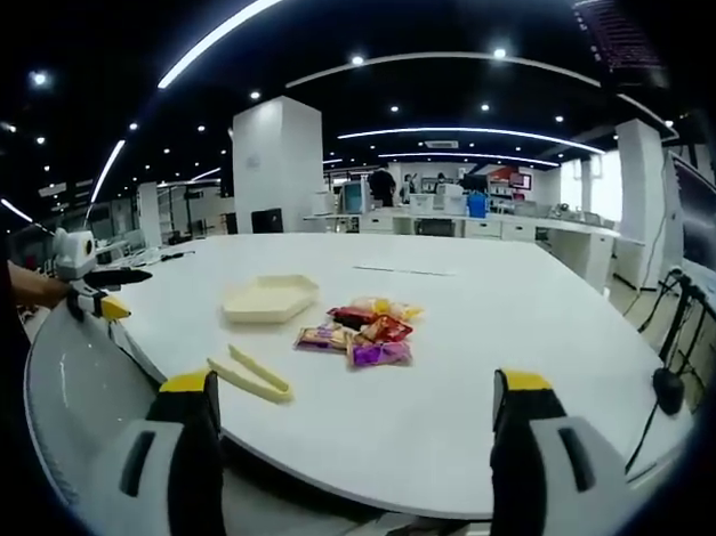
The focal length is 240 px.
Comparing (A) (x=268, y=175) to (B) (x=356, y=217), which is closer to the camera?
(B) (x=356, y=217)

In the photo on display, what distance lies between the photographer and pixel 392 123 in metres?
4.423

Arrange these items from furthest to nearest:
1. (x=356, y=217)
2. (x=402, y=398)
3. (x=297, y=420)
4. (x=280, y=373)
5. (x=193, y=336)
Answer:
(x=356, y=217)
(x=193, y=336)
(x=280, y=373)
(x=402, y=398)
(x=297, y=420)

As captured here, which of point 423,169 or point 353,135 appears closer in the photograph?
point 353,135

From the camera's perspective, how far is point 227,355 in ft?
1.001

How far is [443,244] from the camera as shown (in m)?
0.980

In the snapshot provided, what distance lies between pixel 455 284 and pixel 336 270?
0.334 meters

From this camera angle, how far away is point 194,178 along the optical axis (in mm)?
4748

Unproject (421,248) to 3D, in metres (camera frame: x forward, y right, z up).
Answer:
(0.945, 0.258, 0.081)

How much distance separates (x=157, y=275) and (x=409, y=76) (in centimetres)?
364.7

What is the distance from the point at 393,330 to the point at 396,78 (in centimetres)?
365.0

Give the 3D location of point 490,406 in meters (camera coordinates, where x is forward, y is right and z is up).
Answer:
(0.198, 0.142, -0.149)

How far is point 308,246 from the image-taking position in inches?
40.95

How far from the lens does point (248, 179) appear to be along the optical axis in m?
3.054

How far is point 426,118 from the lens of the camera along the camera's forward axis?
4018 millimetres

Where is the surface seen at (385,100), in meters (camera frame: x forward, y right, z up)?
(3.386, 0.472, 2.874)

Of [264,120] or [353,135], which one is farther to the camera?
[353,135]

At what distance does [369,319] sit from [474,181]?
18.778 ft

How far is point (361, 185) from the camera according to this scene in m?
2.508

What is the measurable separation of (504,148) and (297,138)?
496.7cm

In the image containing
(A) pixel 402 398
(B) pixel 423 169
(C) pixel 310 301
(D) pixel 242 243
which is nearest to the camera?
(A) pixel 402 398

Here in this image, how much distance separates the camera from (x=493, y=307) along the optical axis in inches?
16.34

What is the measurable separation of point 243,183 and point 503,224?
339.6 centimetres
